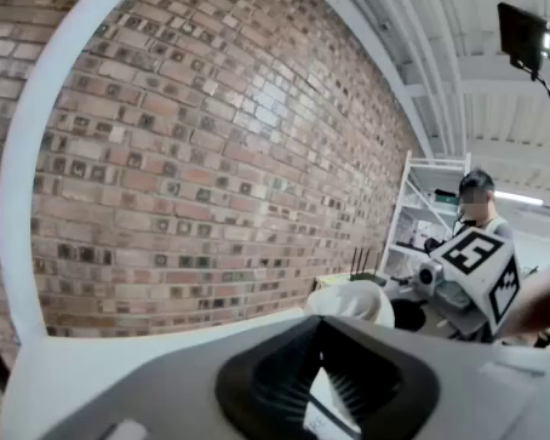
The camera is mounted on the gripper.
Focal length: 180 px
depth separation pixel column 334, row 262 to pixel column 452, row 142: 688mm
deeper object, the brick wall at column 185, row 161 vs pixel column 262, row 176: pixel column 262, row 176
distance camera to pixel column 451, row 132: 1673mm
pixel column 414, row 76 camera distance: 1300mm
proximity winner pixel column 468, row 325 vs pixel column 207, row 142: pixel column 468, row 325
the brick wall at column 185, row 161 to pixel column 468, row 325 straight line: 724mm
